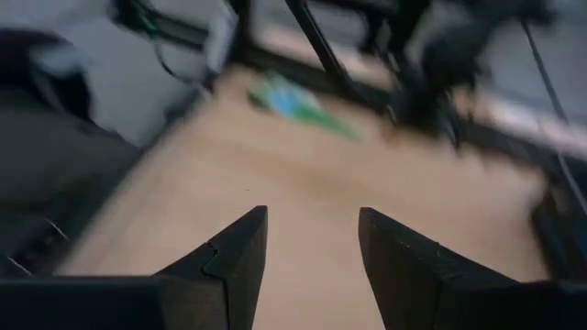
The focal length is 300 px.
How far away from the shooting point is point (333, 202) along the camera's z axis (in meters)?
0.235

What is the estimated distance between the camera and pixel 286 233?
213 millimetres

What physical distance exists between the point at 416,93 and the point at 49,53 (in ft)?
2.517

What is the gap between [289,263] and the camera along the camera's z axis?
19.9 cm

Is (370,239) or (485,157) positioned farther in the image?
(485,157)

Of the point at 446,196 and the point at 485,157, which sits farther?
the point at 485,157

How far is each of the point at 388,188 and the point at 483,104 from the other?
52.9cm

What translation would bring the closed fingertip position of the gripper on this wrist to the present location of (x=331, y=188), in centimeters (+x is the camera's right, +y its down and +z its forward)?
(2.3, -0.1, 13.4)

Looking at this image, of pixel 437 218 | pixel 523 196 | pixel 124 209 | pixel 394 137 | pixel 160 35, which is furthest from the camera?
pixel 160 35

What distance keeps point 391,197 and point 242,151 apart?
0.427 ft

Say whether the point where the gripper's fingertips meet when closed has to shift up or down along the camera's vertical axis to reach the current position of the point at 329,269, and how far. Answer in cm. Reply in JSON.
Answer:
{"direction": "down", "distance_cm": 5.1}

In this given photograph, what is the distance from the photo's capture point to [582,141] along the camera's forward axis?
0.596 metres

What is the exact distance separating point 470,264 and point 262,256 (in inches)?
2.20

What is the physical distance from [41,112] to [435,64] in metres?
0.789

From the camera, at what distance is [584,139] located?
0.603m

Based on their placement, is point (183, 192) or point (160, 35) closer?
point (183, 192)

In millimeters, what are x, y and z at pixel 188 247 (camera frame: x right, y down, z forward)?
(-68, 53, 196)

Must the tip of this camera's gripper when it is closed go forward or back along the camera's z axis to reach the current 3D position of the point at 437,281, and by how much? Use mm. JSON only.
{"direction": "back", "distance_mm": 49}

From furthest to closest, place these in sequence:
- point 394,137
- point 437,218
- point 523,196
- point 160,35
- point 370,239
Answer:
point 160,35 > point 394,137 > point 523,196 > point 437,218 > point 370,239

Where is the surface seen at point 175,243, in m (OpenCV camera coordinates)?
(-0.076, 0.051, 0.197)

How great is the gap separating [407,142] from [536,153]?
0.240 metres

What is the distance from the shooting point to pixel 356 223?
226 mm

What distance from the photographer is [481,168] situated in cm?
50.5

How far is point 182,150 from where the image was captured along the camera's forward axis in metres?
0.246

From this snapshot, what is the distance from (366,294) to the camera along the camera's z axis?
19.3 centimetres

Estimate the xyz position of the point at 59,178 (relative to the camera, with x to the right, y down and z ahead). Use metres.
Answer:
(-0.430, 0.021, 0.547)

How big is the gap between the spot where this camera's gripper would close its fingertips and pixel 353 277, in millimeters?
111
